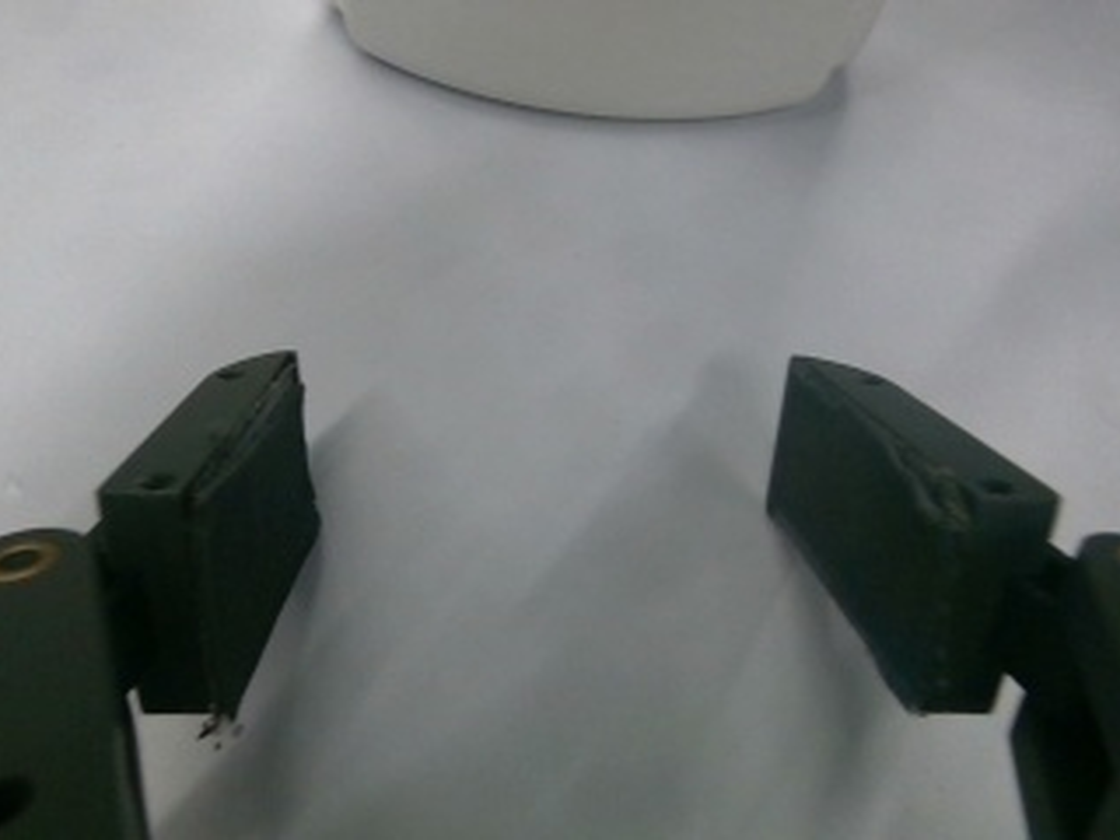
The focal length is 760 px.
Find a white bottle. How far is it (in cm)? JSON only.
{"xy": [610, 54], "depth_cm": 14.6}
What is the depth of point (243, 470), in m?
0.073
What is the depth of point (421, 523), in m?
0.107
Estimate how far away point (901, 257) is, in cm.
13.0
